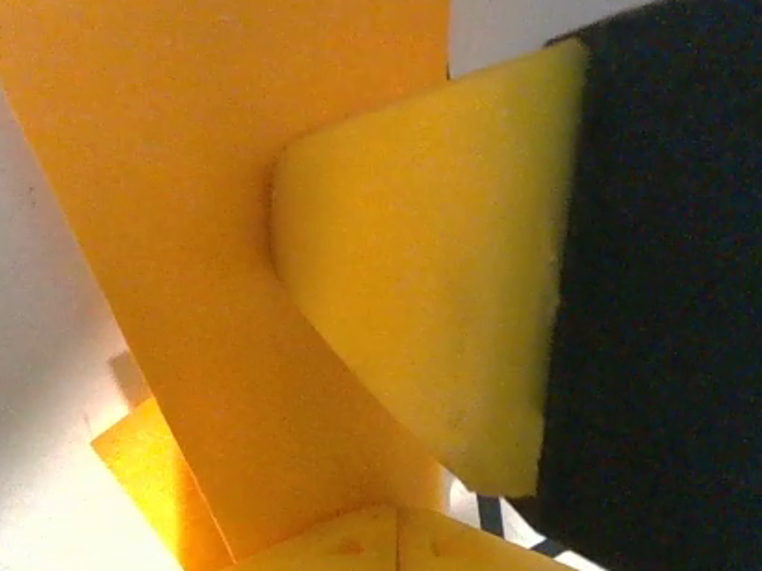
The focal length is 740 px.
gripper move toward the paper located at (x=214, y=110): Left 17 mm, up 55 mm, forward 3 mm
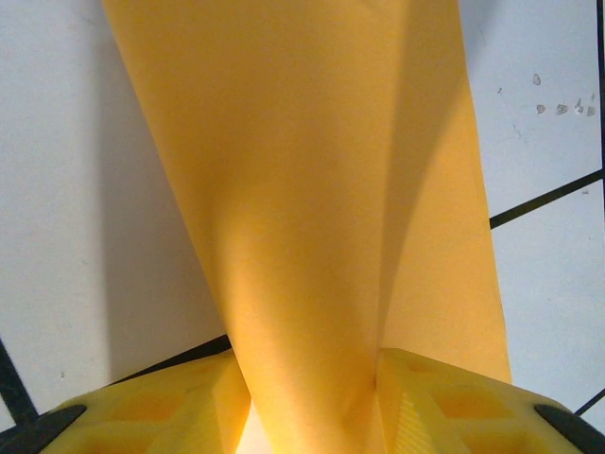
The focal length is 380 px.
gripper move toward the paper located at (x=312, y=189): Right 1 mm, up 40 mm, forward 17 mm
